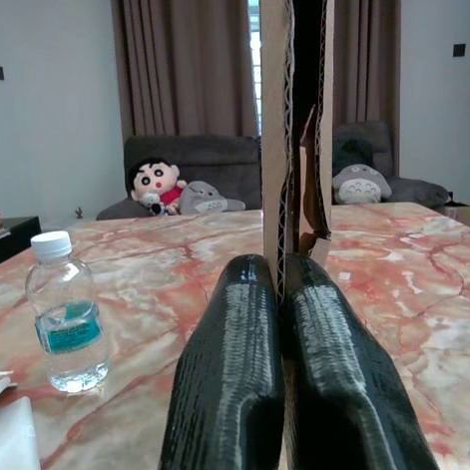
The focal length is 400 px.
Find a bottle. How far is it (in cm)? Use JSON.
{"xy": [59, 284], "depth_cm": 32.7}
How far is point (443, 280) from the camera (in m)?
0.520
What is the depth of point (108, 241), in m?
0.816
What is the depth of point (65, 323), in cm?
32.7
